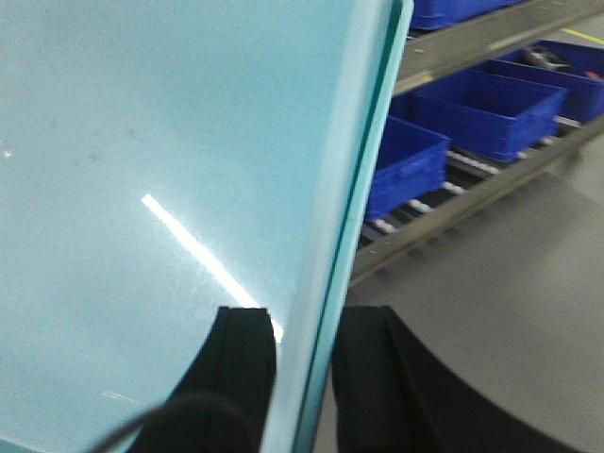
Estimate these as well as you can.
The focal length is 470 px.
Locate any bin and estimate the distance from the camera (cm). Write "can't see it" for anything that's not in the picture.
(142, 142), 17.8 cm

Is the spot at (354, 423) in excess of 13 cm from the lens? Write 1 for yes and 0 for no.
0

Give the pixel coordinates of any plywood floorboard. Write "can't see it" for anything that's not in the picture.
can't see it

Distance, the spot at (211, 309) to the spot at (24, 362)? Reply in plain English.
It's about 8.1 cm.

